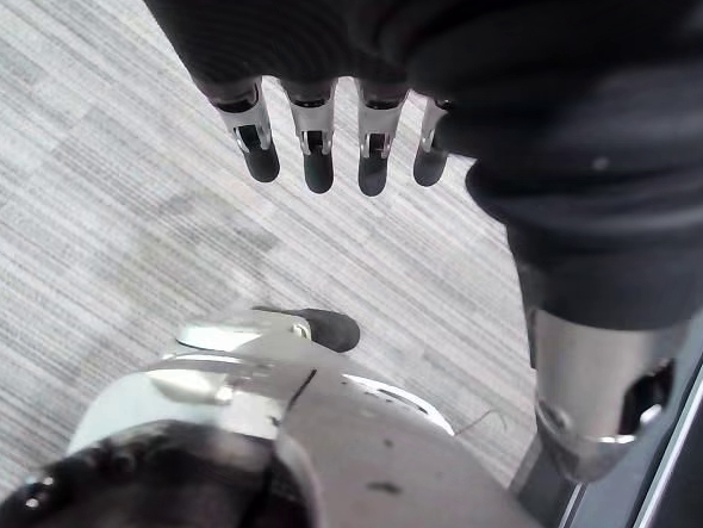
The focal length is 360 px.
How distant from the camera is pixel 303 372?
147 mm

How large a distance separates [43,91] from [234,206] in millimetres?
293

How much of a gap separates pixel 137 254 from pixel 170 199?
90 millimetres

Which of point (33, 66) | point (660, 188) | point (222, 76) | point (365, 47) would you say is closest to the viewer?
point (660, 188)

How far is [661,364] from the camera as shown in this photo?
0.07 m

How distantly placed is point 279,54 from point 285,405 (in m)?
0.10

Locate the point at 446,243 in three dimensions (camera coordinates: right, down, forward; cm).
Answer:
(15.9, -3.4, 59.8)

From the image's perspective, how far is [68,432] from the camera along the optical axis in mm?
474

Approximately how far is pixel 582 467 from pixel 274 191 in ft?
1.72

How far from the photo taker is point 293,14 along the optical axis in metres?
0.07

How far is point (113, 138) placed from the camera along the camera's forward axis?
1.696 feet

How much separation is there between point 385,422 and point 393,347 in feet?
1.52

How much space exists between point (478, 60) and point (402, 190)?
1.811 feet

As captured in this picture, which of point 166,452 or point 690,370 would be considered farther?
point 690,370

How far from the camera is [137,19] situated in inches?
21.12

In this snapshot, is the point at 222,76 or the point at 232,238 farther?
the point at 232,238

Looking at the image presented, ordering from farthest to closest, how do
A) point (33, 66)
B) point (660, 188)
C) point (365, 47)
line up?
point (33, 66), point (365, 47), point (660, 188)

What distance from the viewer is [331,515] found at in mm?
70

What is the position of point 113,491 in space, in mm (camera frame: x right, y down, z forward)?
(-52, 50, 78)

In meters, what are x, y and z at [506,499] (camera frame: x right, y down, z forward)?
(0.046, 0.070, 0.104)

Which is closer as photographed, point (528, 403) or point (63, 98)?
point (63, 98)

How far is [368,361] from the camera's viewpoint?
1.829 ft

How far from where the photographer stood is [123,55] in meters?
0.53
